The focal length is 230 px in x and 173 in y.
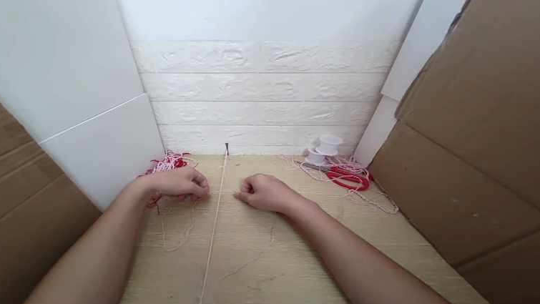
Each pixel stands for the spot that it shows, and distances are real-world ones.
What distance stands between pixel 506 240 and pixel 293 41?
465mm

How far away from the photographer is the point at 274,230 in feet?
1.28

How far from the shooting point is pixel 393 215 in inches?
17.74

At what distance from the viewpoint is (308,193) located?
48.0 centimetres

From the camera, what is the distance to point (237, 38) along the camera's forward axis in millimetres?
379

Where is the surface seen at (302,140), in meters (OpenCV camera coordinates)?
(0.079, -0.038, 0.575)

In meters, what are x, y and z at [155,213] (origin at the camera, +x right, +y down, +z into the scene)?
(-0.210, 0.150, 0.399)

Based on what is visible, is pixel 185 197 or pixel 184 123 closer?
pixel 185 197

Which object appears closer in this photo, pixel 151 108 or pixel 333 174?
pixel 151 108

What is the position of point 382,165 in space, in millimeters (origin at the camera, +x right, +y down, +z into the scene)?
(226, 34, 496)

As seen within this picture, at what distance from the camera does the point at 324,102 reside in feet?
1.64

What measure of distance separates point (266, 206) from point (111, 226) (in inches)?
8.93

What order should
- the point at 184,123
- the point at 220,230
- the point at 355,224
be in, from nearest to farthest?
1. the point at 220,230
2. the point at 355,224
3. the point at 184,123

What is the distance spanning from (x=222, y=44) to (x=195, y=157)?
351mm

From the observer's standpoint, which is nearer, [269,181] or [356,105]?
[269,181]

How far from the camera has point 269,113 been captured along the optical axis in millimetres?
502

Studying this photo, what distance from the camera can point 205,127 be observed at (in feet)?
1.70

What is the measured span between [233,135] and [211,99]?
0.13 m

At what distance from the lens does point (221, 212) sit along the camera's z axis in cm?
41.6

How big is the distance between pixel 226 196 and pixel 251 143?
0.19m

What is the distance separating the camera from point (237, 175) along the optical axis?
19.99 inches

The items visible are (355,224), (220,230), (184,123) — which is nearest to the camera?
(220,230)

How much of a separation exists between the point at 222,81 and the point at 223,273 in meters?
0.42
